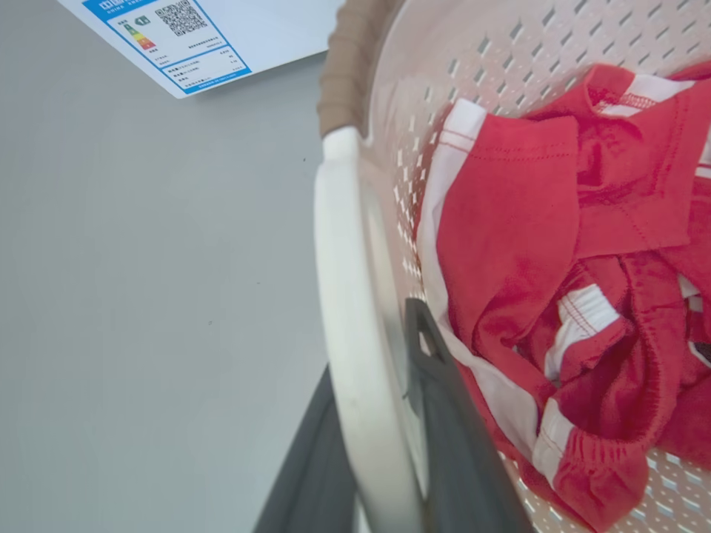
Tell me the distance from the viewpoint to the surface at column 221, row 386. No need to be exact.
8 in.

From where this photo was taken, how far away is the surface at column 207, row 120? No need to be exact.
8 in.

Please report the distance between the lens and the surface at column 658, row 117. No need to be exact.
5 in.

